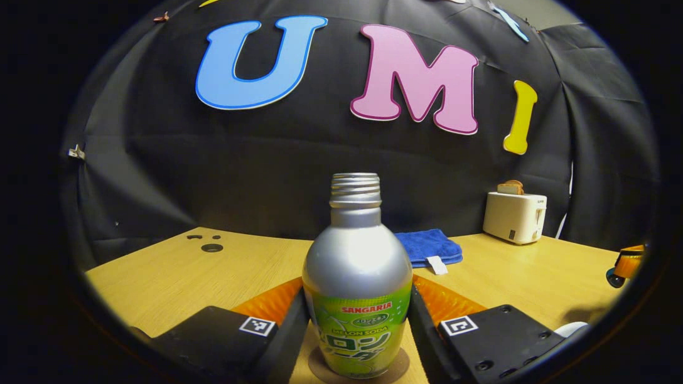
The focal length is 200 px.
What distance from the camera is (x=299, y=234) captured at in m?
0.49

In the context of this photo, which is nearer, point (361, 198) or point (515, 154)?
point (361, 198)

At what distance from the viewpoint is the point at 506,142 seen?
1.479ft

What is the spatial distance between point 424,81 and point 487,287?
524mm

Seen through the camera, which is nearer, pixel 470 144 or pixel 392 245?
pixel 392 245

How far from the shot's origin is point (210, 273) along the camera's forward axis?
27.7 cm

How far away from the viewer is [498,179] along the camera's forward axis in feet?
1.61

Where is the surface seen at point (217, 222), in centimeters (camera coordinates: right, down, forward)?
(-34.5, 9.8, 47.5)

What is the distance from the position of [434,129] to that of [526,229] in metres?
0.41

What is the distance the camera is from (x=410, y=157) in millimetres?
455

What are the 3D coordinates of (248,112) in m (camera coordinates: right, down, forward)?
(-0.215, -0.200, 0.386)

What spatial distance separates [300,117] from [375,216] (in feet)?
1.25

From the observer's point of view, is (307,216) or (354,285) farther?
(307,216)

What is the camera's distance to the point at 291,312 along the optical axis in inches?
3.34

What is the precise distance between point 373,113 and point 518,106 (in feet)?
1.74

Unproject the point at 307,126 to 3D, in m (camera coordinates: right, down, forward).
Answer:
(-0.077, -0.160, 0.410)

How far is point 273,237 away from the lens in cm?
49.6

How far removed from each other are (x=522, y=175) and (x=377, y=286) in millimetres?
747

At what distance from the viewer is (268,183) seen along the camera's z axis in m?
0.45

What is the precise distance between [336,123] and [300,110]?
8.8cm

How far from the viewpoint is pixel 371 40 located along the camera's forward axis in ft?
1.16
